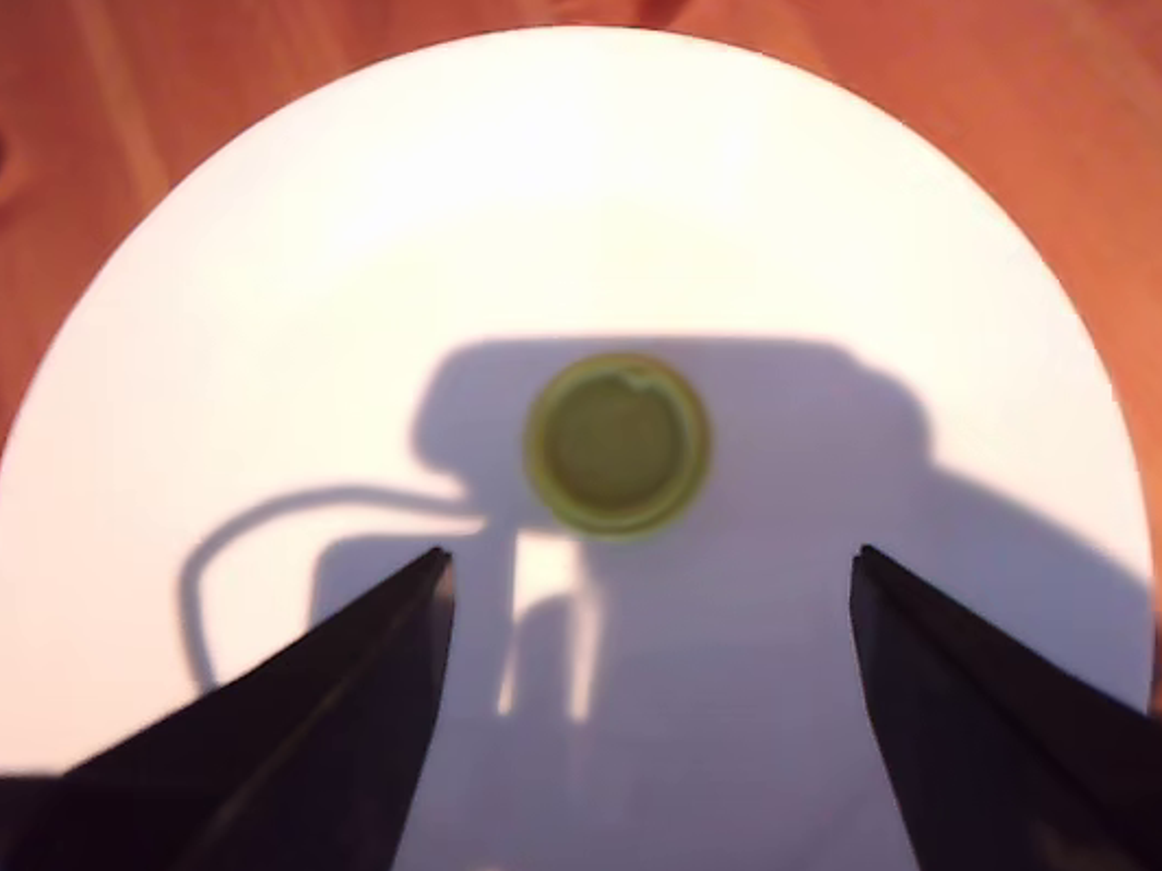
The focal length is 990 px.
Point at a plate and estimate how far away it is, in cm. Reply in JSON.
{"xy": [254, 280], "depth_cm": 19.6}
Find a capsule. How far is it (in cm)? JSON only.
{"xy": [617, 444], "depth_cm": 18.0}
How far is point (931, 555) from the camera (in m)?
0.18
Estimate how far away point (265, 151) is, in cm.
19.8
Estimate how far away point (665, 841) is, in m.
0.17
